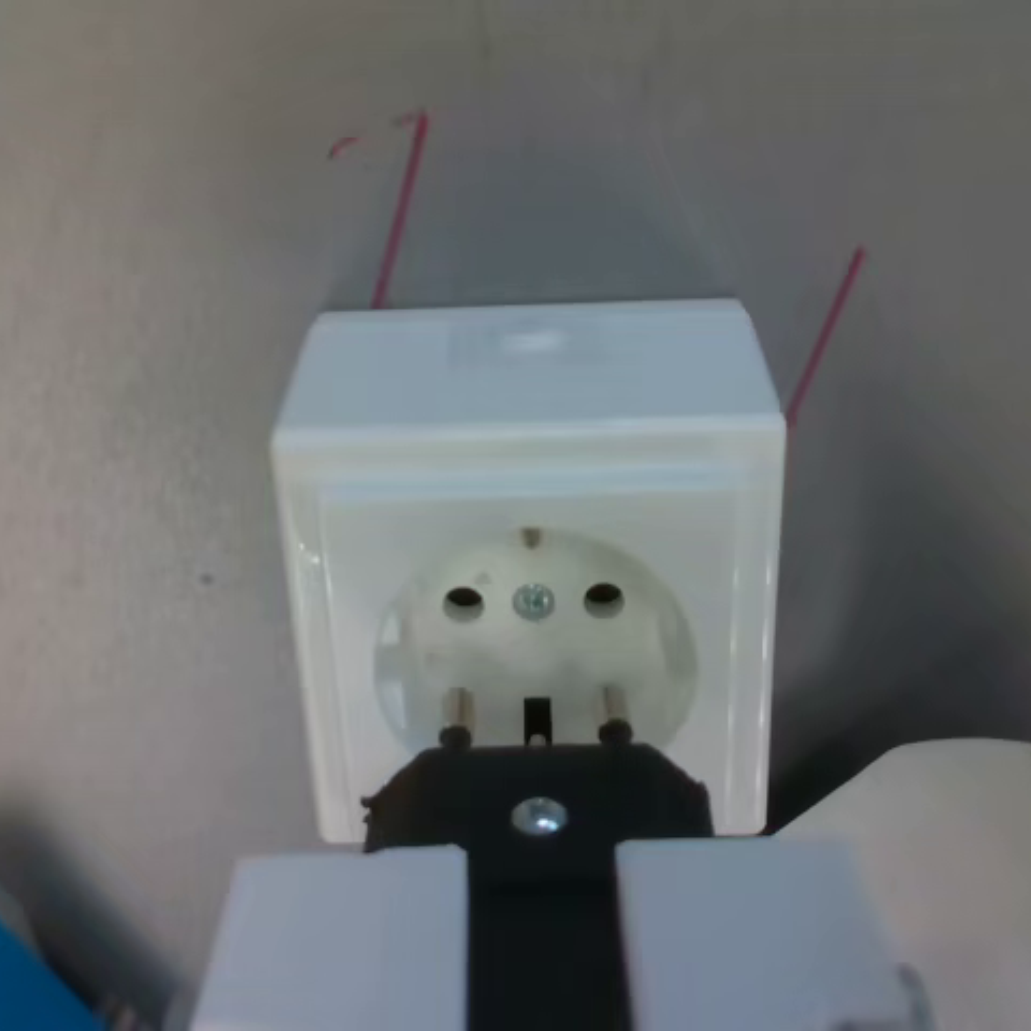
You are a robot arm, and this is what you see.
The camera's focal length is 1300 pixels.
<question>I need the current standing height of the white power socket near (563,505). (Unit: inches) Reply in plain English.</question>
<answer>It's 2.0in tall.</answer>
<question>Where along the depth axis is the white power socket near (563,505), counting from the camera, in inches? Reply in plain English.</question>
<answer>Roughly 5.9in from the viewpoint.</answer>
